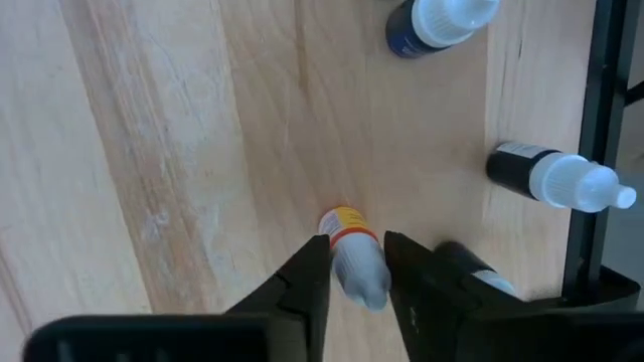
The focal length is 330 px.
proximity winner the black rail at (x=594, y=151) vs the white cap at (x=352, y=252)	white cap
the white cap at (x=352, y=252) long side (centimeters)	2.3
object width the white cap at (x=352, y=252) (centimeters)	1.4
